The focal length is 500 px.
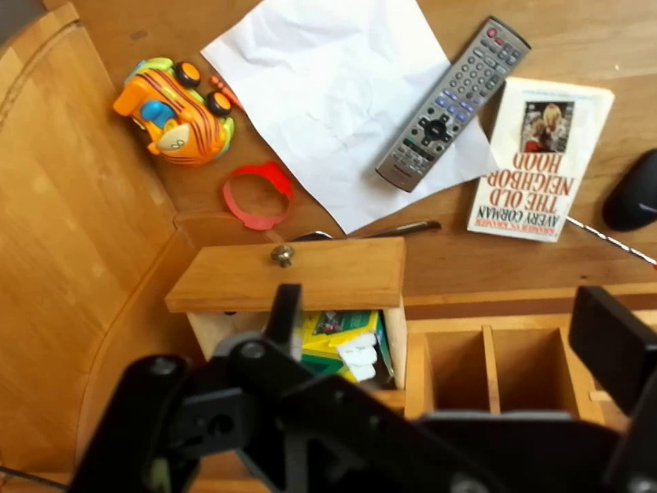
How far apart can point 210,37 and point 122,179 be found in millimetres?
189

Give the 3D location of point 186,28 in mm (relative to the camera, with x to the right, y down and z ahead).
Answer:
(-147, -227, 527)

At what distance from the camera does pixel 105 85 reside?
56.7 centimetres

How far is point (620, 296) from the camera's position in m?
0.624

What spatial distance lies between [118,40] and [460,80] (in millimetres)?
365

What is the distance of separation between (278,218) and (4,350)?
1.080 feet

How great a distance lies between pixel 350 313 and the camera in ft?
1.451

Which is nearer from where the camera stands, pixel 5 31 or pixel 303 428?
pixel 303 428

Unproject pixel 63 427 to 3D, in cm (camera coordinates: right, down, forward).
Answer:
(-24.6, 16.9, 47.4)

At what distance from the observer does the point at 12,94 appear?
45.4 centimetres

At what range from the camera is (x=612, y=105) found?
1.642 ft

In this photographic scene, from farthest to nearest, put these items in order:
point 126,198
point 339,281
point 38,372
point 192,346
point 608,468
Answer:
point 192,346 → point 126,198 → point 38,372 → point 339,281 → point 608,468

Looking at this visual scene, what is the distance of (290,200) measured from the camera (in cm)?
62.6

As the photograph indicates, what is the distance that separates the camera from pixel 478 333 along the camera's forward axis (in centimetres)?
50.6

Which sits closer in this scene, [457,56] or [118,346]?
[457,56]

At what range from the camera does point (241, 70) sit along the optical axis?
542mm

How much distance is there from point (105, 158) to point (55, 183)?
0.080 m
